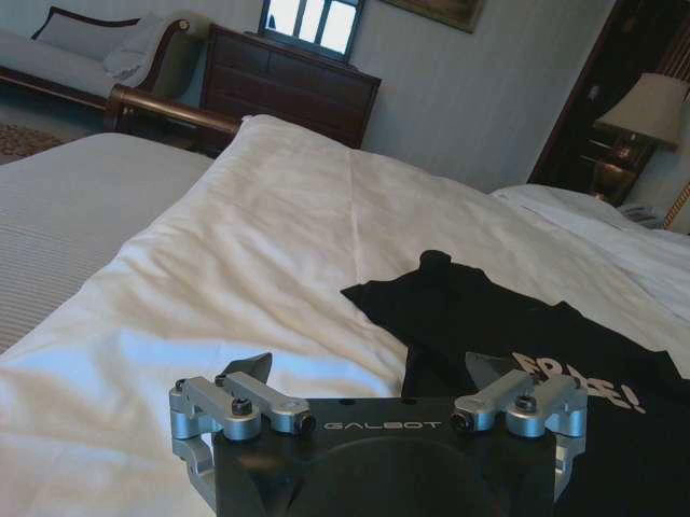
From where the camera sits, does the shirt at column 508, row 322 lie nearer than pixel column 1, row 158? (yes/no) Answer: yes
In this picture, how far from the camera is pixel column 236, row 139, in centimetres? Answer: Around 127.8 centimetres.
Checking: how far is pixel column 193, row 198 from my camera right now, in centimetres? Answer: Approximately 70.9 centimetres.
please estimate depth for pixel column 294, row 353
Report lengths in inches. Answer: Pixel column 294, row 353 sits about 15.7 inches away.
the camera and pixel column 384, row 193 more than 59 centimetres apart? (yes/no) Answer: yes
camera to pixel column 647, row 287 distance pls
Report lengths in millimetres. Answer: That's 1052 millimetres.
